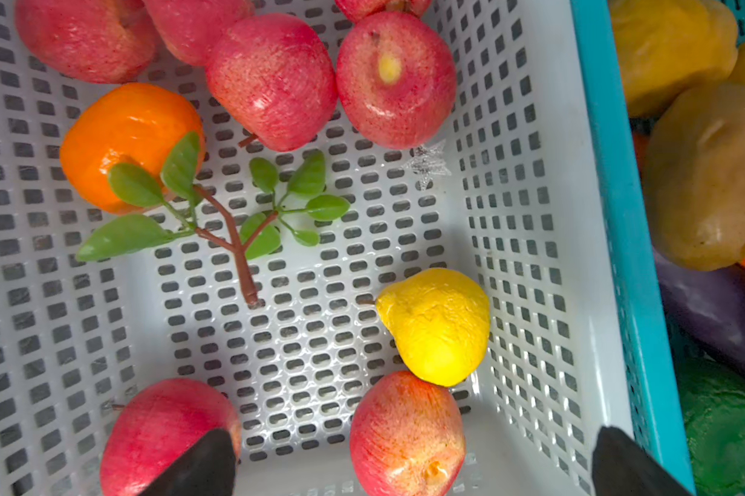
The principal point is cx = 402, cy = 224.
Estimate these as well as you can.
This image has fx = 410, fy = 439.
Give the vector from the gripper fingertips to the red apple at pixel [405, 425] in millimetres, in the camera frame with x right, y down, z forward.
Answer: (-2, 41, 99)
